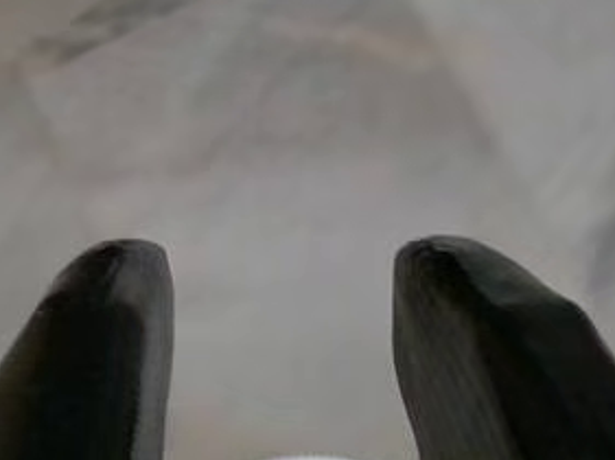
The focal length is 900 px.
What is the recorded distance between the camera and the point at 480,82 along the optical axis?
2.353 ft

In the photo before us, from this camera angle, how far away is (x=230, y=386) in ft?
2.367

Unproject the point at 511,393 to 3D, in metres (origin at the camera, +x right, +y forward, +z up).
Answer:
(0.015, 0.069, -0.012)

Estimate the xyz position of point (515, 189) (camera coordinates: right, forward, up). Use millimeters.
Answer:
(158, 702, 32)

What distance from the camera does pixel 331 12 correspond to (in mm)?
750

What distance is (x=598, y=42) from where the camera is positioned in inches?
27.93

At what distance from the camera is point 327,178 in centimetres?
72.7

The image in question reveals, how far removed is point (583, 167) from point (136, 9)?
40.4 centimetres

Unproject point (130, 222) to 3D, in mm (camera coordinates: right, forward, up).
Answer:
(-155, 761, 7)

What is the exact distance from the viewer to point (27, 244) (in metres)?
0.780

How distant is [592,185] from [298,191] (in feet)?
0.736

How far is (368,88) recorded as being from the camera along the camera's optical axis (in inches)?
28.79

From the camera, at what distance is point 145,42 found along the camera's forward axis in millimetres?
783

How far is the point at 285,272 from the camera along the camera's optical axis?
0.723m

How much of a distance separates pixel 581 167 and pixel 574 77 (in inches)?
2.79

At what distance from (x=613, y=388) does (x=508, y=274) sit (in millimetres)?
18

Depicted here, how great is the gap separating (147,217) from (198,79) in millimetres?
128
